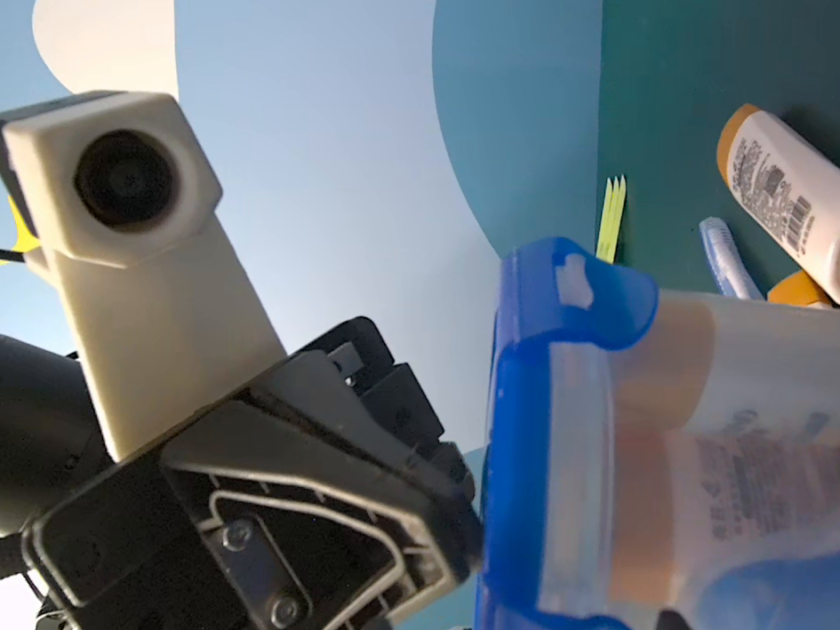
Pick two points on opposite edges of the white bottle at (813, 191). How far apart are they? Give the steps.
True size ~ 3.4 cm
Edge pixels: (770, 233), (838, 168)
Size in pixels = sqrt((838 - 770)**2 + (233 - 168)**2) = 94 px
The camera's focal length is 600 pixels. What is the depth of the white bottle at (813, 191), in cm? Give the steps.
Distance from the camera = focal length * true size / size in pixels = 600 * 3.4 / 94 = 21.7 cm
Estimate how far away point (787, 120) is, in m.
0.281
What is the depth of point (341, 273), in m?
0.748
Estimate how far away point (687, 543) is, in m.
0.102
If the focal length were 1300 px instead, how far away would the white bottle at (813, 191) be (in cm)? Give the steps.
Distance from the camera = focal length * true size / size in pixels = 1300 * 3.4 / 94 = 47.0 cm
